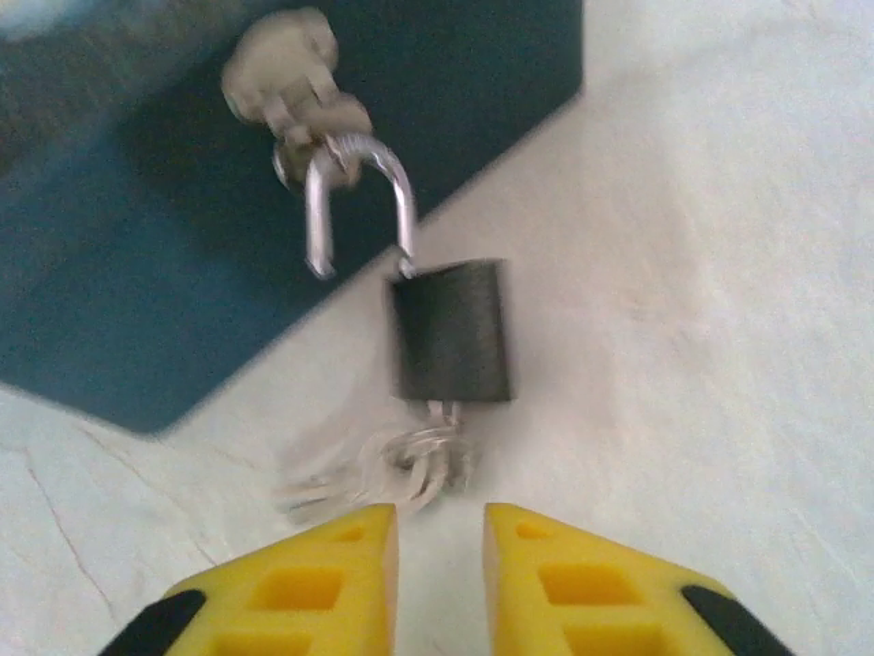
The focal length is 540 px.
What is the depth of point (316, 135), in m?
0.107
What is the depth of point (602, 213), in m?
0.140
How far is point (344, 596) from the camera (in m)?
0.063
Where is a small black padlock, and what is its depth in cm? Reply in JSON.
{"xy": [447, 308], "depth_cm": 10.6}
